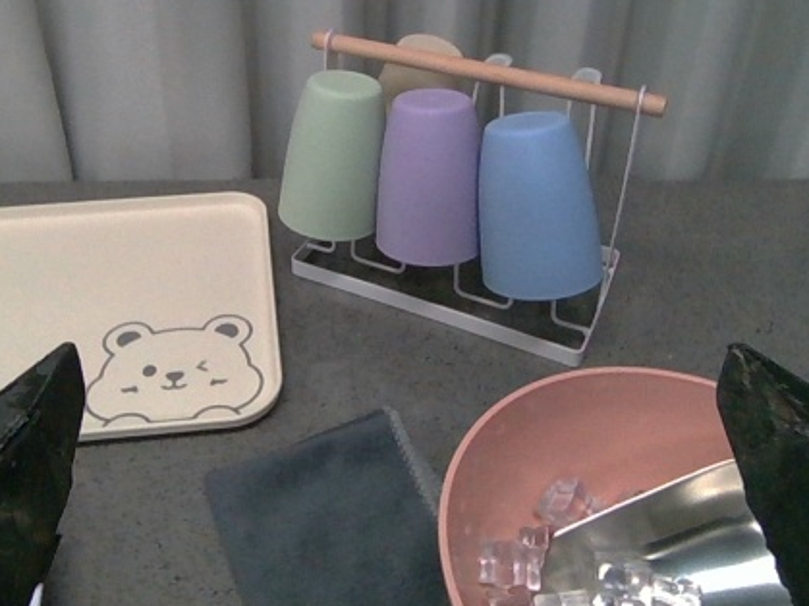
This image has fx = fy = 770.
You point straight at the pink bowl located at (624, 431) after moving 14.5 cm to the right and 23.2 cm down.
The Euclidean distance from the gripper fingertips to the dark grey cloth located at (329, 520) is 35.0 cm.
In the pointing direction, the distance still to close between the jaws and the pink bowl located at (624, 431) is 20.1 cm.
